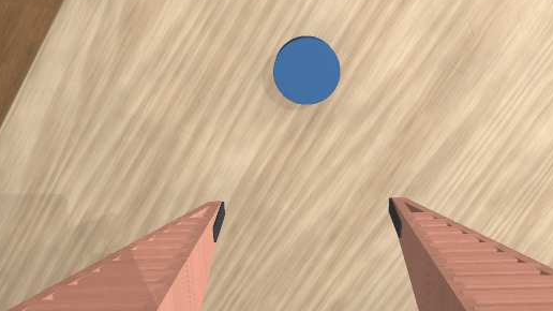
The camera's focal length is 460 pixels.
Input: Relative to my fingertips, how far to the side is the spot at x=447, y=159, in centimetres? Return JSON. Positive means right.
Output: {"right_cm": 12.7}
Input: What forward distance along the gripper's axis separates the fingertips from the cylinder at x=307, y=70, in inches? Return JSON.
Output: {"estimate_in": 9.3}
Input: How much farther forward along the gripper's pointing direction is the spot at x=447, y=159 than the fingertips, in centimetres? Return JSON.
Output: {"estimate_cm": 26.0}
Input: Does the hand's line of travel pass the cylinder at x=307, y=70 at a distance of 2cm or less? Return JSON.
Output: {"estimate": true}
